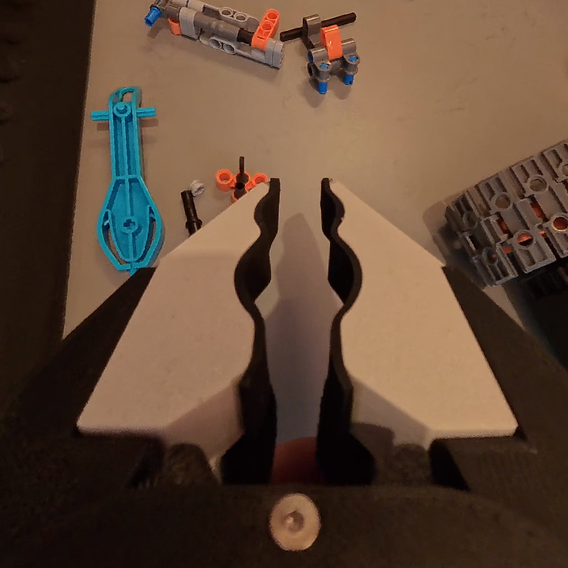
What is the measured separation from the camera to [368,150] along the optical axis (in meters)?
0.209

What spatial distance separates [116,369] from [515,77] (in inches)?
10.13

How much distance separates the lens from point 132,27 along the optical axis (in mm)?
218

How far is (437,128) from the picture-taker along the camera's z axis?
0.705ft

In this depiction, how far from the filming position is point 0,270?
16.3cm

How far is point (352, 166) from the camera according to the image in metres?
0.206

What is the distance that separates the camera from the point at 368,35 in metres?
0.228

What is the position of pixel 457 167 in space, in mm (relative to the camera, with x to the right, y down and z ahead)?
(89, -61, 210)

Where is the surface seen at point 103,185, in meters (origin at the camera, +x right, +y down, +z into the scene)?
(-0.081, -0.046, 0.194)

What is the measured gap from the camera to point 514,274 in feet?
0.523

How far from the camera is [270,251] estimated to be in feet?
0.631

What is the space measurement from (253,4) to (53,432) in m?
0.244

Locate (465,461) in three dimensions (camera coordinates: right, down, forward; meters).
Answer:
(0.025, 0.024, 0.063)

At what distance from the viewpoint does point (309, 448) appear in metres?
0.174
